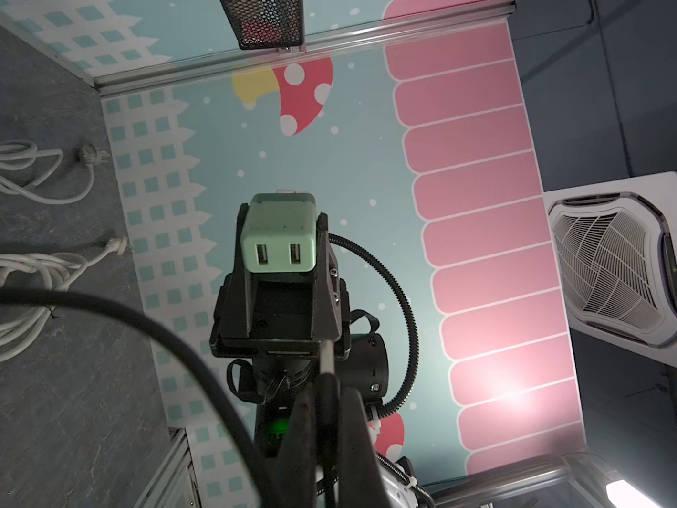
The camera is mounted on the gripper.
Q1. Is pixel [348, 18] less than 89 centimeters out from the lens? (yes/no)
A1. yes

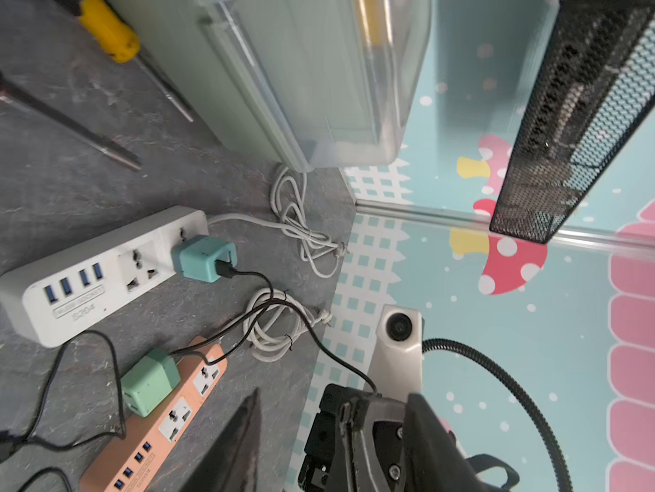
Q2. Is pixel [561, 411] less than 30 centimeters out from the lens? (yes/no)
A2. no

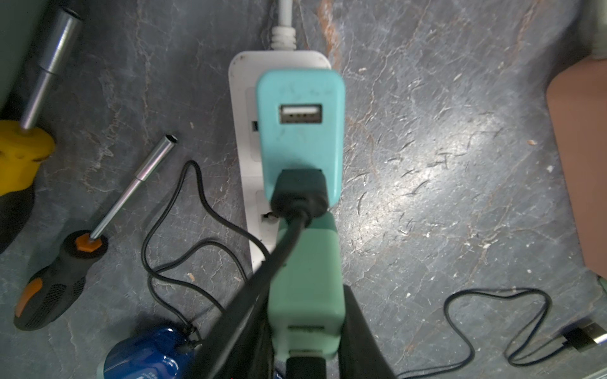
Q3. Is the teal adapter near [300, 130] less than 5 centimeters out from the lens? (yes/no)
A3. no

